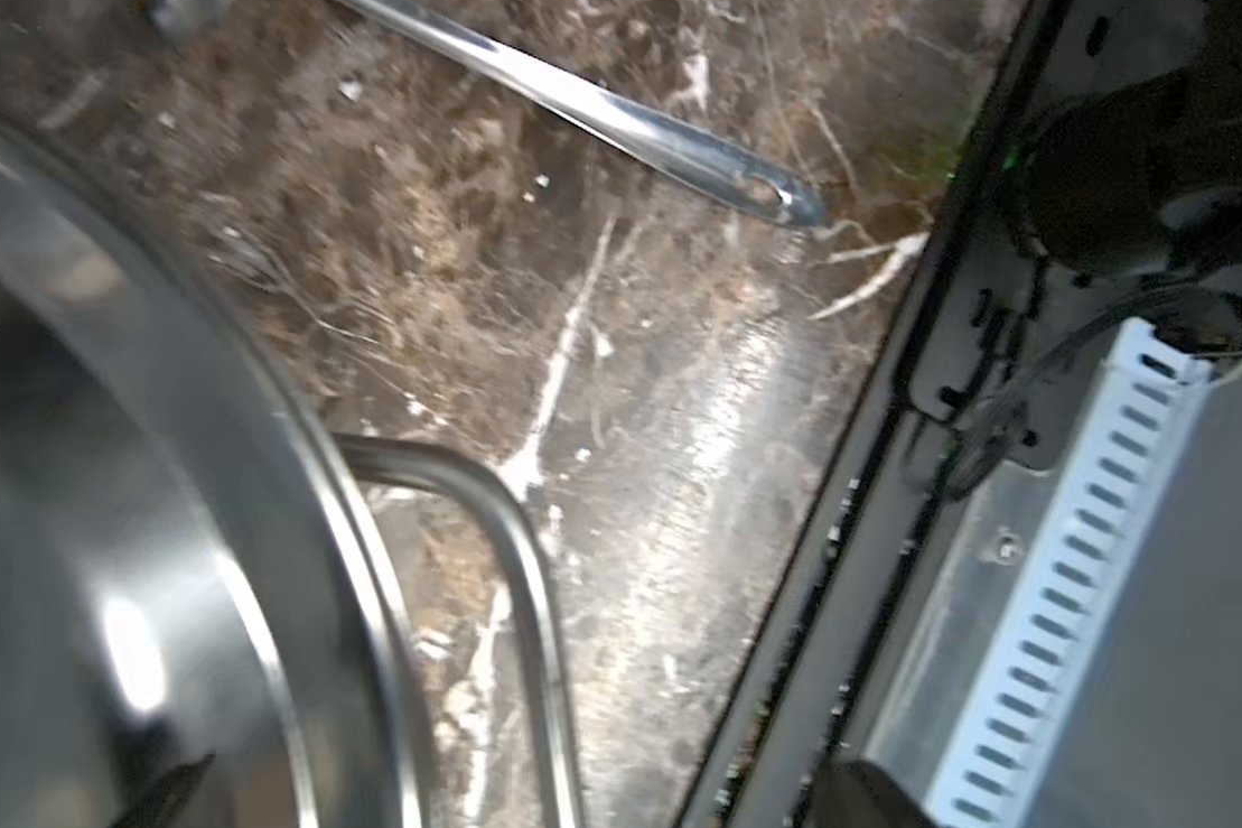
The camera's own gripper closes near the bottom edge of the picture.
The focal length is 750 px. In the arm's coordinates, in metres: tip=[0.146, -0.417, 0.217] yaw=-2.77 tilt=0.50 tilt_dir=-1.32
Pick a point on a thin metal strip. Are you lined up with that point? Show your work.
Thin metal strip: at (1147, 398)
Where the gripper would land: (487, 519)
Offset right in the image ≈ 0.271 m
Offset up in the image ≈ 0.043 m
Image right, in the arm's axes = (cos(yaw), sin(yaw)) = (cos(-2.77), sin(-2.77)) = (-0.932, -0.363)
Image up, in the arm's axes = (-sin(yaw), cos(yaw)) = (0.363, -0.932)
Move = offset right × image right + offset up × image up = 0.271 × (-0.932, -0.363) + 0.043 × (0.363, -0.932) = (-0.237, -0.138) m
Goal = tip + move = (0.146, -0.417) + (-0.237, -0.138) = (-0.091, -0.555) m
Length of the move = √((-0.237)² + (-0.138)²) = 0.274 m
Lined up (within 0.02 m)? 0.274 ≥ 0.02, so no
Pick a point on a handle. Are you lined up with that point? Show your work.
Handle: at (654, 137)
Where the gripper would land: (487, 519)
Offset right in the image ≈ 0.064 m
Offset up in the image ≈ 0.137 m
Image right, in the arm's axes = (cos(yaw), sin(yaw)) = (cos(-2.77), sin(-2.77)) = (-0.932, -0.363)
Image up, in the arm's axes = (-sin(yaw), cos(yaw)) = (0.363, -0.932)
Move = offset right × image right + offset up × image up = 0.064 × (-0.932, -0.363) + 0.137 × (0.363, -0.932) = (-0.010, -0.151) m
Goal = tip + move = (0.146, -0.417) + (-0.010, -0.151) = (0.136, -0.568) m
Length of the move = √((-0.010)² + (-0.151)²) = 0.151 m
Lined up (within 0.02 m)? 0.151 ≥ 0.02, so no
